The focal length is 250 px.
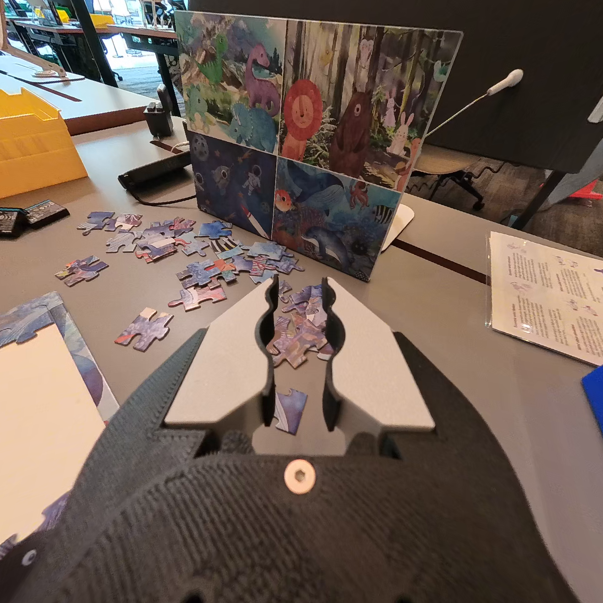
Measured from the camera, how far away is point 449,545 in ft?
0.136

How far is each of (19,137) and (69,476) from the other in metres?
0.504

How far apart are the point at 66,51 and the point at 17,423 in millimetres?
4930

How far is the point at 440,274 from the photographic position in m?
0.335

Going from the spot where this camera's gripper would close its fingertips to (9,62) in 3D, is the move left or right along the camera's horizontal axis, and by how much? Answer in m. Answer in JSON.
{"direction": "left", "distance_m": 1.244}

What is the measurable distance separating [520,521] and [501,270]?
385 millimetres

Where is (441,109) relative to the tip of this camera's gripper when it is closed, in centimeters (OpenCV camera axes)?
(12.7, -16.0, 7.7)

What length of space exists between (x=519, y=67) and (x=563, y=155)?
0.079 m

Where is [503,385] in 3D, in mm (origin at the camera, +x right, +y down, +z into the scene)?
(188, 78, 235)

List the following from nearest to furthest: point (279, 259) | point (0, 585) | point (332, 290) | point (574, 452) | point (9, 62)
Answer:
point (332, 290) → point (0, 585) → point (574, 452) → point (279, 259) → point (9, 62)

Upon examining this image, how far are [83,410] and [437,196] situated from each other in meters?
2.322

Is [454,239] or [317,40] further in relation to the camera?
[454,239]

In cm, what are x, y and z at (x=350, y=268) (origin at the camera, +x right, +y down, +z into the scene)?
(6.2, -4.2, 32.0)

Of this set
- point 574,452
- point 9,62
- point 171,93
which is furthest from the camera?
point 171,93

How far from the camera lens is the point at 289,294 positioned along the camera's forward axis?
0.302m

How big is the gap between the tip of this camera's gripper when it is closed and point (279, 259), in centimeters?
19.1

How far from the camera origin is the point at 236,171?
1.111 ft

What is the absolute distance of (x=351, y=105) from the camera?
234mm

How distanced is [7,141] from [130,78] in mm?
5383

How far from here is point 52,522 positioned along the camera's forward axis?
16.0 centimetres

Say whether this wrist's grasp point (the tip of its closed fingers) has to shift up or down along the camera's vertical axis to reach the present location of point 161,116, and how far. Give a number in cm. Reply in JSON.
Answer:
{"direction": "up", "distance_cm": 42.6}

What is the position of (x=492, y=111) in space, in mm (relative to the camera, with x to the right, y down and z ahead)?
(164, -163, 217)

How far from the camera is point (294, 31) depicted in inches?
9.00

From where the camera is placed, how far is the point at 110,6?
149.56 inches

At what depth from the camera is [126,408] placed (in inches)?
2.61

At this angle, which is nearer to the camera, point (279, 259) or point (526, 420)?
point (526, 420)

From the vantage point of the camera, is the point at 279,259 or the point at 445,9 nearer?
the point at 445,9
